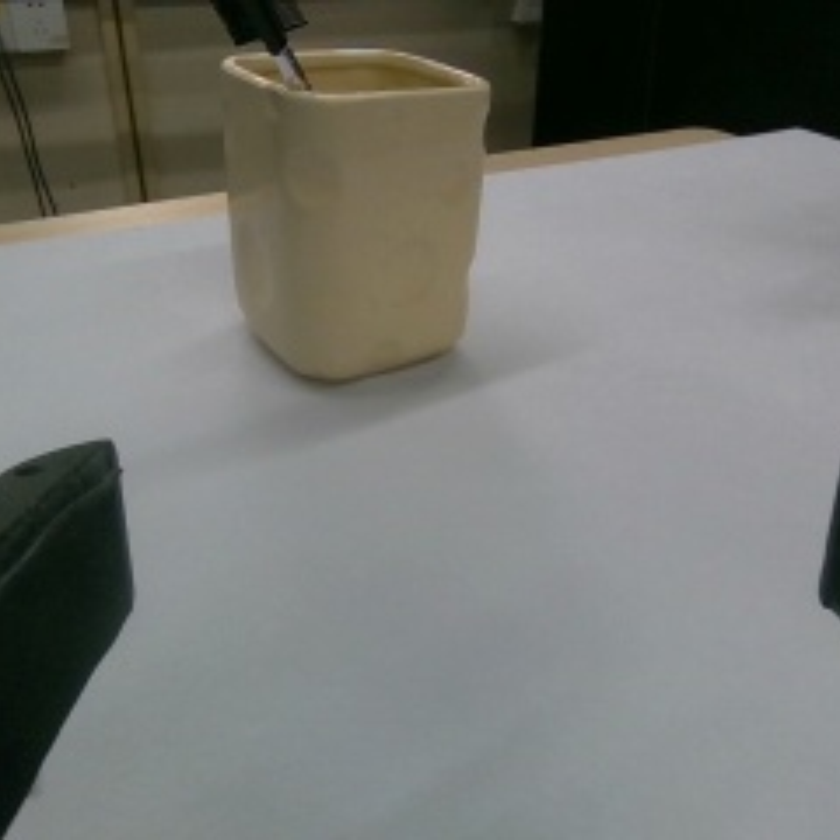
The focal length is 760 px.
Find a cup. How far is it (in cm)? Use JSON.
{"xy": [355, 155], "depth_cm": 24.7}
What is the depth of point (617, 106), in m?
1.495
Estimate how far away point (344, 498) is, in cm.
24.7
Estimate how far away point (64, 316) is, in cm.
34.0
